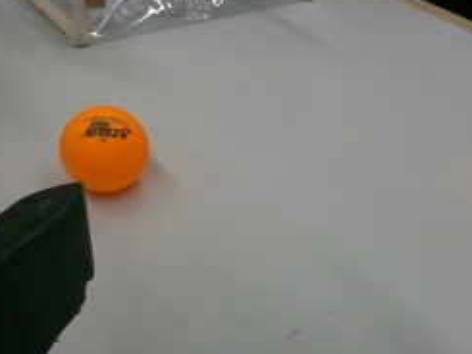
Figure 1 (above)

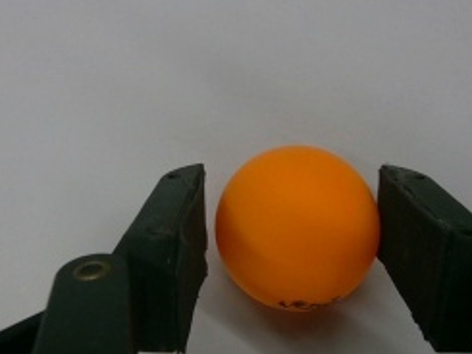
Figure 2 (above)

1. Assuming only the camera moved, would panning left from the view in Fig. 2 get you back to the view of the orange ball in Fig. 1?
no
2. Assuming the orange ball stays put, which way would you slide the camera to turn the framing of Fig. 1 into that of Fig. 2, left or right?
left
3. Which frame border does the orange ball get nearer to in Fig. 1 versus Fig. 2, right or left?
left
